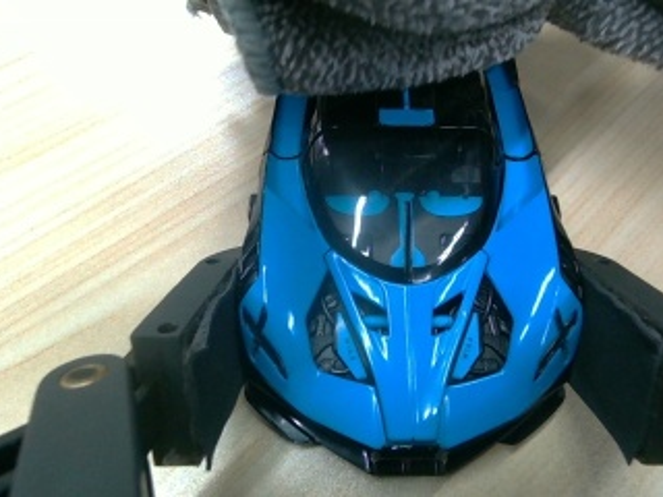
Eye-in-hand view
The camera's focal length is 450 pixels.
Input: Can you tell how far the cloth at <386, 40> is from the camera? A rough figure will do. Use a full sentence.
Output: The z-distance from the camera to the cloth at <386, 40> is 8 centimetres.
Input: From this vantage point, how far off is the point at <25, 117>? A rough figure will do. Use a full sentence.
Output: The point at <25, 117> has a depth from the camera of 15 centimetres.
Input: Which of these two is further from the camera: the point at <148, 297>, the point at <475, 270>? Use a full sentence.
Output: Checking the point at <148, 297> against the point at <475, 270>, the farther from the camera turns out to be the point at <148, 297>.
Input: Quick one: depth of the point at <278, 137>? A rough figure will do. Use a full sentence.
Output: Seen from the camera, the point at <278, 137> lies at a depth of 10 centimetres.
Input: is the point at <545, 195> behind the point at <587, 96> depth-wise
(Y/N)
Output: N
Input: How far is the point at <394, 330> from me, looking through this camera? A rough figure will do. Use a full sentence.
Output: The camera is separated from the point at <394, 330> by 8 centimetres.
